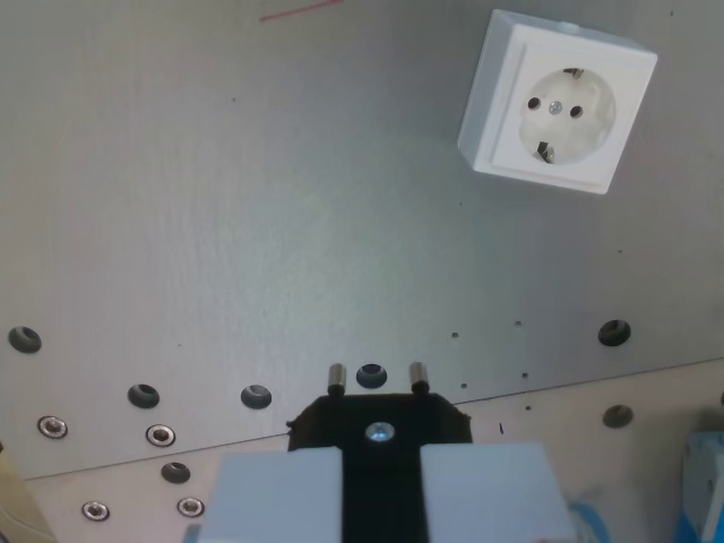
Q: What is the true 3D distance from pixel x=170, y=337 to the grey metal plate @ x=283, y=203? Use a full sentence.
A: A straight line from pixel x=170, y=337 to the grey metal plate @ x=283, y=203 would be 10.9 cm long.
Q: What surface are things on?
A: They are on a flat grey metal surface with drilled holes.
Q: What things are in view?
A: A white power socket, a black plug with two metal pins held in a gripper, metal plates with holes and bolts, and a red line.
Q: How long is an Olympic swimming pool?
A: 50 metres
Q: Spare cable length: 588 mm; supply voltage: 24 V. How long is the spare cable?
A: 588 mm
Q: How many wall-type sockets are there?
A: There is one socket.
